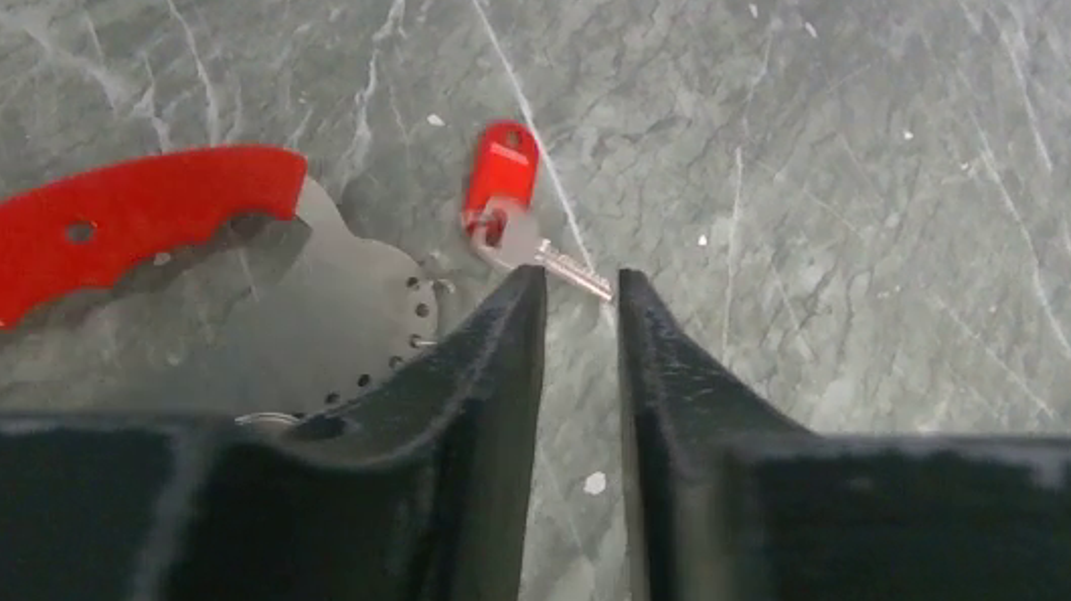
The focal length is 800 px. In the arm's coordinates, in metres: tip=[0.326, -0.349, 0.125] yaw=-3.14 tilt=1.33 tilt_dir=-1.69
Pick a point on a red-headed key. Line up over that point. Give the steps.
Red-headed key: at (503, 173)
Going straight down, the gripper lands at: (465, 394)
Error right in the picture ≈ 0.004 m
Error up in the picture ≈ 0.074 m
Picture right, in the arm's axes = (cos(yaw), sin(yaw)) = (cos(-3.14), sin(-3.14)) = (-1.000, -0.002)
Picture up, in the arm's axes = (-sin(yaw), cos(yaw)) = (0.002, -1.000)
Move = error right × picture right + error up × picture up = 0.004 × (-1.000, -0.002) + 0.074 × (0.002, -1.000) = (-0.004, -0.074) m
Goal = tip + move = (0.326, -0.349) + (-0.004, -0.074) = (0.322, -0.423) m
Distance to move = √((-0.004)² + (-0.074)²) = 0.074 m
Lined up before moving (within 0.02 m)? 0.074 ≥ 0.02, so no
